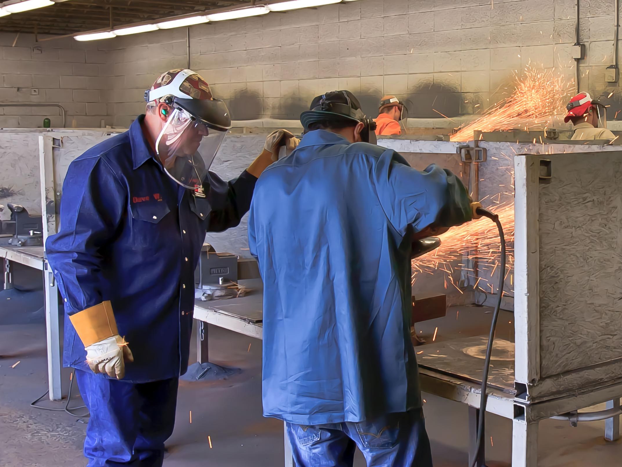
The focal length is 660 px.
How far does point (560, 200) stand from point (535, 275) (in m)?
0.18

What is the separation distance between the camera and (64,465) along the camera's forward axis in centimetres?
276

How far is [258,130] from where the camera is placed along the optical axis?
24.4ft

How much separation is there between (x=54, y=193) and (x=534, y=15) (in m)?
5.18

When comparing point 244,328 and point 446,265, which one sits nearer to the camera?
point 244,328

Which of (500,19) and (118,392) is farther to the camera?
(500,19)

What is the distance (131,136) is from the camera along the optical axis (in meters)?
1.93

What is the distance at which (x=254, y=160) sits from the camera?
2.31m

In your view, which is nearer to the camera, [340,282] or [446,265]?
[340,282]

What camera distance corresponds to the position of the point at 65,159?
3.43 m

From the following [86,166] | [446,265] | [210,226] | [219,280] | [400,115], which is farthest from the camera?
[400,115]

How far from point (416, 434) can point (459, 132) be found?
4.82 metres

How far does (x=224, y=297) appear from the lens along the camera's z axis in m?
2.71

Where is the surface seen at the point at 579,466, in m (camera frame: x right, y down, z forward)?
(1.09, 0.94, 2.65)

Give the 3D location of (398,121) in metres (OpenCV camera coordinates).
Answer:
(0.77, -0.98, 5.78)

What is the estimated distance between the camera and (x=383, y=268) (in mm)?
1524

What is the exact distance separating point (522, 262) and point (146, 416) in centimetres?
119

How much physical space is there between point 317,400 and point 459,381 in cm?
39

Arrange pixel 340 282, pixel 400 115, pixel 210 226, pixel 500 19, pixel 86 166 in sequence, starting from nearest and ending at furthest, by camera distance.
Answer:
pixel 340 282
pixel 86 166
pixel 210 226
pixel 400 115
pixel 500 19

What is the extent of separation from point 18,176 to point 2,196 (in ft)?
0.63

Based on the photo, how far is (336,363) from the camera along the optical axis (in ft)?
5.09

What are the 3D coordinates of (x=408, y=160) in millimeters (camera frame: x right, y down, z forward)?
(498, -370, 3363)

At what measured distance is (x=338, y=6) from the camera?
8.44 meters
